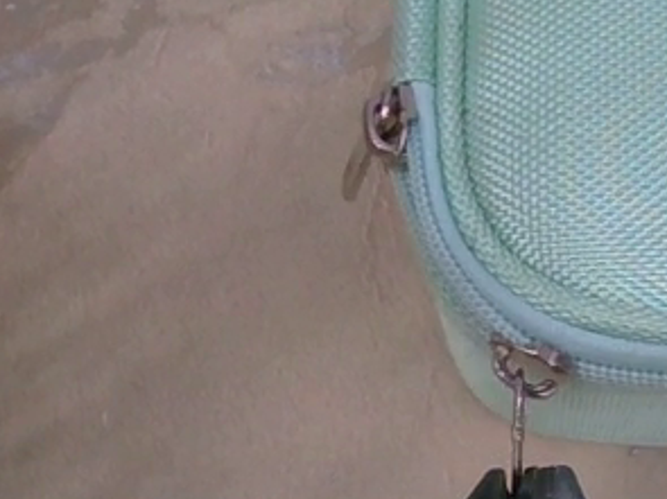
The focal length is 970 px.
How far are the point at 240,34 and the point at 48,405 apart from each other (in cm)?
10.5

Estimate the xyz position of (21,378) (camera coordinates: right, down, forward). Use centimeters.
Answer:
(-7.1, 3.1, 25.3)

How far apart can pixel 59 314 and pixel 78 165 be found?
38mm

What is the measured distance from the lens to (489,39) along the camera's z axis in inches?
6.20

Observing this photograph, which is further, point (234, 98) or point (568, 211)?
point (234, 98)

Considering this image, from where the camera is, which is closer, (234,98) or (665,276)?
(665,276)

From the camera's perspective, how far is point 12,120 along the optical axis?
27.6 cm

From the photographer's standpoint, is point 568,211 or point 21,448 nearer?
point 568,211

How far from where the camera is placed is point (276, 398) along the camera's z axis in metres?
0.240

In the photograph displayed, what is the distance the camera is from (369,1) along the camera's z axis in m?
0.269

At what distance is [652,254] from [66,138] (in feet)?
0.572

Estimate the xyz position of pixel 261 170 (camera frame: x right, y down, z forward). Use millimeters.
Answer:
(-16, -20, 260)

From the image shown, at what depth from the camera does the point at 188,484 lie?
0.238m

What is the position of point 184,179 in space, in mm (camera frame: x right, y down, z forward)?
(-35, -17, 262)

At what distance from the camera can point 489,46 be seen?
0.515 ft

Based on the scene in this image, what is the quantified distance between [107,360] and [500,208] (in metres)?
0.133

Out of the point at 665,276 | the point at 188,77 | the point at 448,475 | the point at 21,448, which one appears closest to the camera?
the point at 665,276

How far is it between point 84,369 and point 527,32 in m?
0.144

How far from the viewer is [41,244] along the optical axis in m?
0.263

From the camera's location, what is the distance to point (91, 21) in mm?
281

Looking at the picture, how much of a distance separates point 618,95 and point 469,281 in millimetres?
38

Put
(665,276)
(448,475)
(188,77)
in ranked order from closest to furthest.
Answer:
(665,276) < (448,475) < (188,77)

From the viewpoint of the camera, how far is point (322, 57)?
0.267 metres
